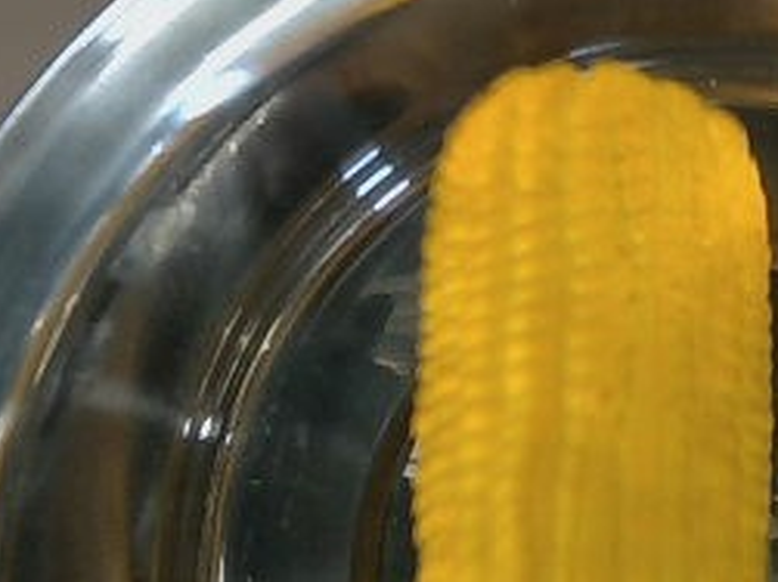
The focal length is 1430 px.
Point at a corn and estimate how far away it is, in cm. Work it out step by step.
Position in the image: (596, 255)
Edge pixels: (418, 499), (768, 505)
Size in the image = sqrt((768 - 418)^2 + (505 - 499)^2) = 350 px
Physical size: about 5.2 cm
Depth = focal length * physical size / size in the image = 1430 * 5.2 / 350 = 21.2 cm
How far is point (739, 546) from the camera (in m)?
0.208
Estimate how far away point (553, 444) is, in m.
0.207
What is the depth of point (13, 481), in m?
0.219
